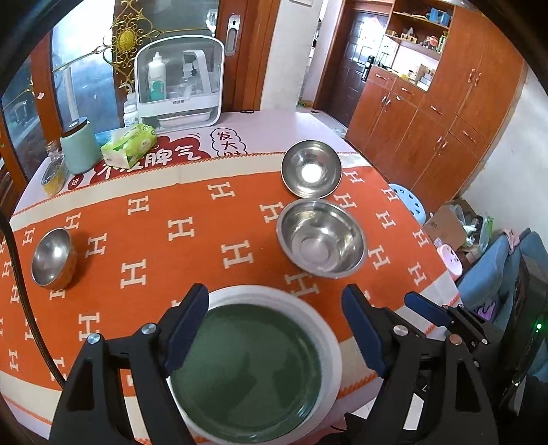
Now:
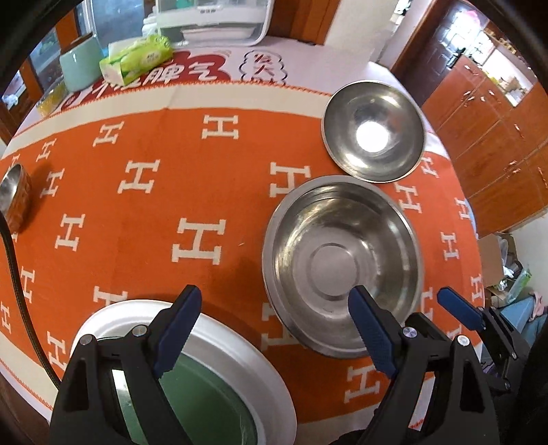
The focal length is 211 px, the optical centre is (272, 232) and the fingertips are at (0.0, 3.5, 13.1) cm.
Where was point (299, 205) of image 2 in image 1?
[285, 221]
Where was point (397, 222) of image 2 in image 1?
[342, 216]
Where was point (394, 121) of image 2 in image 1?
[321, 159]
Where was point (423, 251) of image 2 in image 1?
[364, 227]
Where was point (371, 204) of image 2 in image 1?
[324, 210]
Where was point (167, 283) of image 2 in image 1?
[227, 280]
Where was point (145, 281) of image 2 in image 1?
[212, 284]
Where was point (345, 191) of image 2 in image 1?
[307, 206]
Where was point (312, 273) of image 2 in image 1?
[303, 254]
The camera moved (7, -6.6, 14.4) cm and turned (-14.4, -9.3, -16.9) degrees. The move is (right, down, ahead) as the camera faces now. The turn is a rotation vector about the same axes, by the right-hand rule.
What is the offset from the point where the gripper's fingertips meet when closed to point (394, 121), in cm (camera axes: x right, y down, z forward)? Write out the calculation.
Match in image 1: (321, 159)
Lens distortion: too large to triangulate
Depth by eye ≈ 19.4 cm
Right of the camera ≈ 14.4 cm
Down from the camera ≈ -13.2 cm
From the fingertips = (right, down, depth) − fingertips = (14.4, -13.2, 19.4) − (0.0, 3.5, 13.1) = (14.4, -16.7, 6.3) cm
Between the fingers? no
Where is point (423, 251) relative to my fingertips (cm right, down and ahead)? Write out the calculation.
Match in image 1: (364, 227)
Lens distortion: large, but it has little effect on this depth
Without the rotation = (364, 227) rotated by (14.4, 9.3, 16.9) degrees = (416, 206)
Disparity in y = 206 − 251 = -45 px
Pixels from centre = 206 − 232 = -26 px
Depth = (focal length × move down − pixels from centre × move ahead) ÷ disparity = (211 × (-6.6) − (-26) × 14.4) ÷ (-45) = (-1392.6 − (-374.4)) ÷ (-45) = -1018.2 ÷ (-45) = 22.6 cm
Right of the camera ≈ 19.9 cm
Down from the camera ≈ 2.5 cm
From the fingertips = (right, down, depth) − fingertips = (19.9, 2.5, 22.6) − (0.0, 3.5, 13.1) = (19.9, -1.0, 9.5) cm
Between the fingers? no
